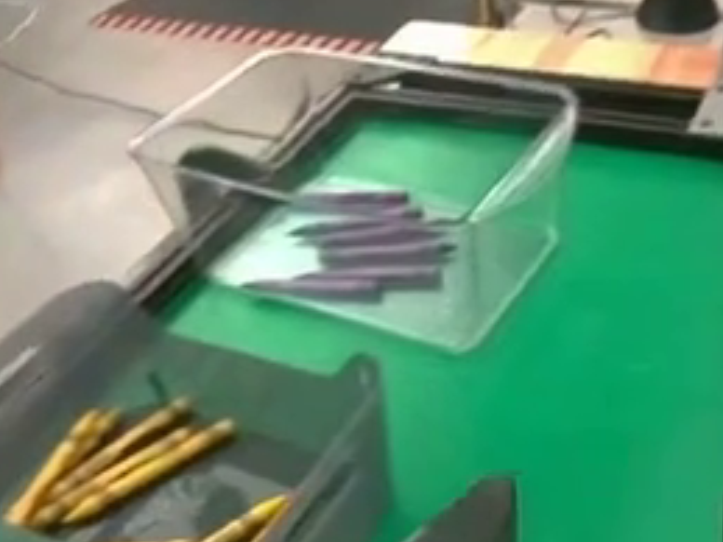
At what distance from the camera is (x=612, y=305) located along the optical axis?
533 millimetres

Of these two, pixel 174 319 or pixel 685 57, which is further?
pixel 685 57

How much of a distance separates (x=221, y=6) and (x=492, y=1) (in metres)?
2.384

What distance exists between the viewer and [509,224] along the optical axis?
505 millimetres

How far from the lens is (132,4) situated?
361.2 cm

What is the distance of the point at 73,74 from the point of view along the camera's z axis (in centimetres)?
320.3

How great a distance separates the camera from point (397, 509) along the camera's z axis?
445mm

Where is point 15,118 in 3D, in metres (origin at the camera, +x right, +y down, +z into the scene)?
(-1.009, -0.444, 3.010)

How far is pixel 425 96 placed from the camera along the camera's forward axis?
2.490ft

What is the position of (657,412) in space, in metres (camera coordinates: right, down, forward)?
(0.157, 0.074, 0.460)

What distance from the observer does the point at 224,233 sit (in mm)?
657

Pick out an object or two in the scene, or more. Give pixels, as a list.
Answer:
- clear bin (509, 213)

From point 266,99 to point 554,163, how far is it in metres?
0.259

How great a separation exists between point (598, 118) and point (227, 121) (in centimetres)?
27.3

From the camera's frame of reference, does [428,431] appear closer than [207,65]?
Yes

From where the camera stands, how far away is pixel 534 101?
0.718 m

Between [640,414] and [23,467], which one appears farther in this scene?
[23,467]

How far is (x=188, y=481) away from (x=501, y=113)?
15.16 inches
